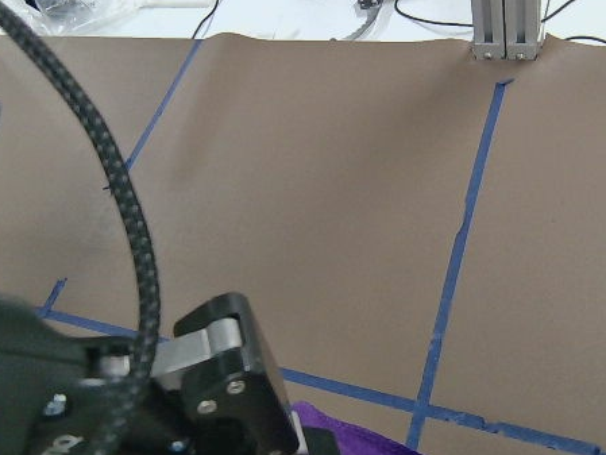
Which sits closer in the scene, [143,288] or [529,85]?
[143,288]

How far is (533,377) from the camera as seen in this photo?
471 mm

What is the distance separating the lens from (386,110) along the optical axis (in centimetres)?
66.5

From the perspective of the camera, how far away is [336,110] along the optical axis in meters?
0.69

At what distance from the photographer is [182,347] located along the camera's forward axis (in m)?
0.20

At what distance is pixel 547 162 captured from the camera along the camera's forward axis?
0.57 m

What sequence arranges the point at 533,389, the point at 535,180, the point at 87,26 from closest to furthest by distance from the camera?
the point at 533,389 → the point at 535,180 → the point at 87,26

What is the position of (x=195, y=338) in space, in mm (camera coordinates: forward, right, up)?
(196, -34, -35)

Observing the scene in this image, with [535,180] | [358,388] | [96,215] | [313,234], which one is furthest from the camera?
[96,215]

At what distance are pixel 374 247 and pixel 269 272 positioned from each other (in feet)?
0.34

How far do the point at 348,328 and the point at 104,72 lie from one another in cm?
53.1

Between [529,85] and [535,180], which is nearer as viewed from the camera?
[535,180]

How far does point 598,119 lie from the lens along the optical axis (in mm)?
577

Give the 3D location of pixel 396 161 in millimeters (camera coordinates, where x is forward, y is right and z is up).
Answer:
(624, 94, 66)

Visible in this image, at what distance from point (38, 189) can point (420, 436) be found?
54.2cm

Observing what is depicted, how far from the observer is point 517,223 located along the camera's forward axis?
0.55m

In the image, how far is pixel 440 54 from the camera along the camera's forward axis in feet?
2.24

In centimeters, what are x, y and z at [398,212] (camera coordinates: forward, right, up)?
(59.0, 9.1, 1.4)

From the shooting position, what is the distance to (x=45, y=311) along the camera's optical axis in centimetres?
66.1

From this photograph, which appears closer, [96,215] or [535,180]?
[535,180]

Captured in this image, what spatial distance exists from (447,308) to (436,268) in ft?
0.13

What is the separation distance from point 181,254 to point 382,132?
0.796ft

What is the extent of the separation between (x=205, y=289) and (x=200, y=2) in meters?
0.64
